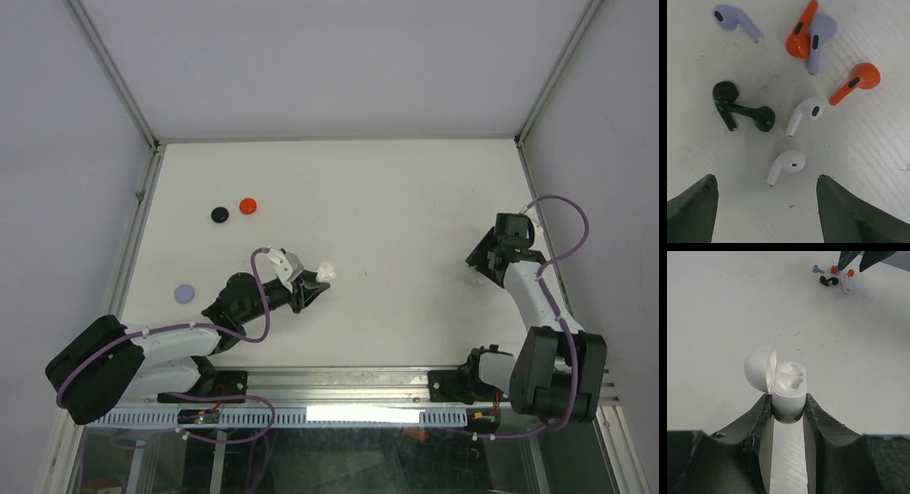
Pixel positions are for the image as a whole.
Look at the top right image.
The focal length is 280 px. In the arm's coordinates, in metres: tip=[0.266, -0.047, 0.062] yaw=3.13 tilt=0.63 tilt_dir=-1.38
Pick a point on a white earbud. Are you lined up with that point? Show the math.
White earbud: at (787, 165)
Going straight down, the gripper lands at: (778, 156)
Offset right in the picture ≈ 0.007 m
Offset up in the picture ≈ -0.006 m
Picture right, in the arm's axes = (cos(yaw), sin(yaw)) = (cos(3.13), sin(3.13)) = (-1.000, 0.012)
Picture up, in the arm's axes = (-sin(yaw), cos(yaw)) = (-0.012, -1.000)
Move = offset right * picture right + offset up * picture up = 0.007 * (-1.000, 0.012) + (-0.006) * (-0.012, -1.000) = (-0.007, 0.006) m
Target = tip + move = (0.266, -0.047) + (-0.007, 0.006) = (0.259, -0.041) m
Length of the move = sqrt((-0.007)^2 + 0.006^2) = 0.009 m
Lined up (within 0.02 m)? 0.009 < 0.02, so yes
